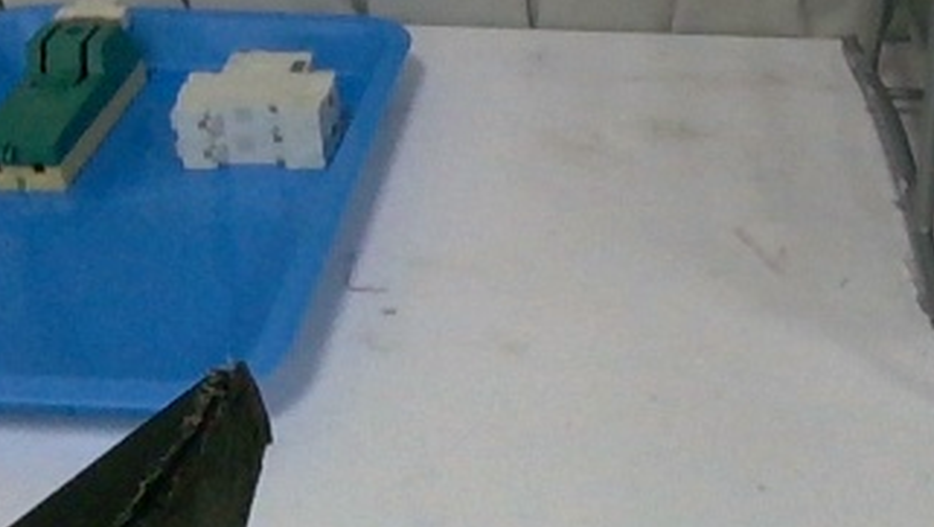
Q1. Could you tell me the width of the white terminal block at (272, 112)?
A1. I'd estimate 8.5 centimetres.

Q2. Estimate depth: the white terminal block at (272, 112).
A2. That's 59.1 centimetres.

